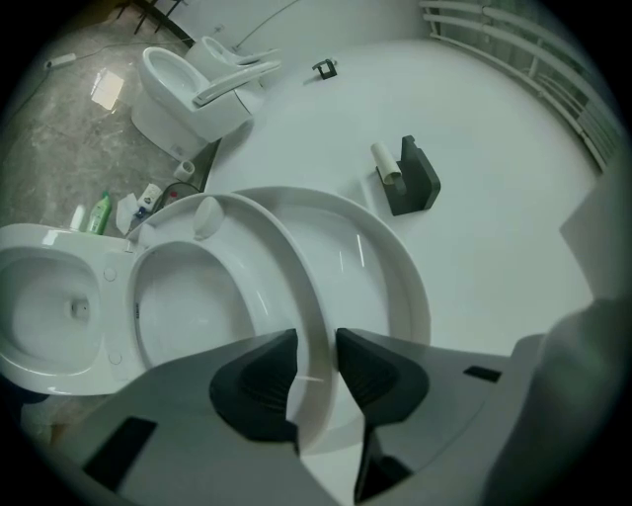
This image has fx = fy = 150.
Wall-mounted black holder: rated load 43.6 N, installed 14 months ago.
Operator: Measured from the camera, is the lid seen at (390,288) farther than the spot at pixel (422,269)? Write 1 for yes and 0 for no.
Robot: 0
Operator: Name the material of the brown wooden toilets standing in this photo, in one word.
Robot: Ceramic, not wood.
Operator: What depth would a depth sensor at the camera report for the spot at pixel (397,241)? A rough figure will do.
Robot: 146 mm
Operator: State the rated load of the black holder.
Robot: 43.6 N
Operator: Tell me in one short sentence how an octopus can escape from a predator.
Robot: An octopus can squirt a cloud of ink and jet away.
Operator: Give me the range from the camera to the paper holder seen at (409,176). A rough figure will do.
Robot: 326 mm
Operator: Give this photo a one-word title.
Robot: Washroom
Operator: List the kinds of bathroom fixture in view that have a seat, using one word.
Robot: Toilets
